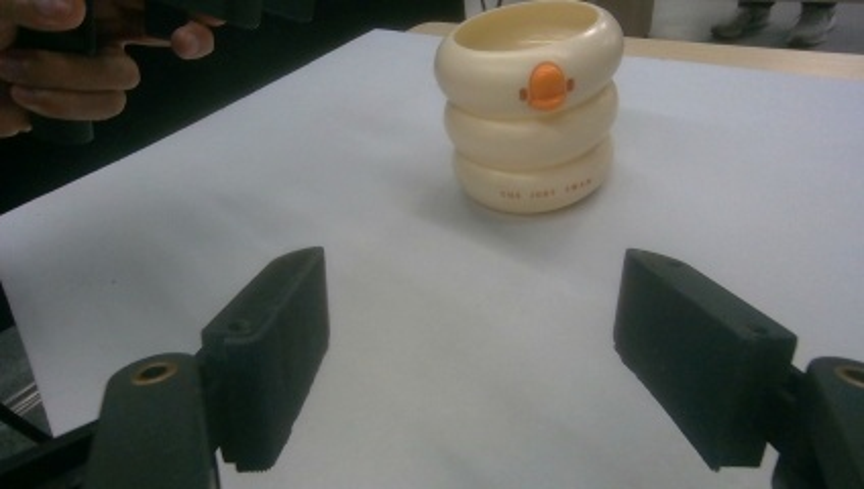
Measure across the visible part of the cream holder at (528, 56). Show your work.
Physical span ≈ 9.7 cm
Opposite edges: (437, 74), (622, 43)
Apparent span = √((622 − 437)² + (74 − 43)²) = 188 px
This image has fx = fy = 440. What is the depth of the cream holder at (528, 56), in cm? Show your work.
Depth = focal length × physical span / apparent span = 440 × 9.7 / 188 = 22.7 cm
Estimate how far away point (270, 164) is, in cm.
38.8
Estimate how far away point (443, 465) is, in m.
0.179
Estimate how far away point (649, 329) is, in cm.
8.7
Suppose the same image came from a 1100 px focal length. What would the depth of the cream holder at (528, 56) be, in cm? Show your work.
Depth = focal length × physical span / apparent span = 1100 × 9.7 / 188 = 56.8 cm
